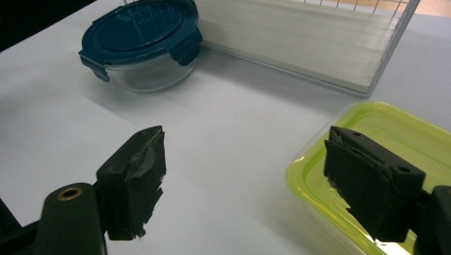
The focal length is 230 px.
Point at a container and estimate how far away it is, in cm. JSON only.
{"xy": [417, 140], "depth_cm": 19.1}
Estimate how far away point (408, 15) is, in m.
0.195
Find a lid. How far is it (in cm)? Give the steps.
Pixel: (149, 29)
Opposite edges: (82, 49), (197, 25)
Apparent span = √((197 - 82)² + (49 - 25)²) = 117 px
True span ≈ 13.8 cm
Distance from the camera = focal length · true span / apparent span = 230 · 13.8 / 117 = 27.1 cm
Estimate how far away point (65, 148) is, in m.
0.267
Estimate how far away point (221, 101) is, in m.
0.281
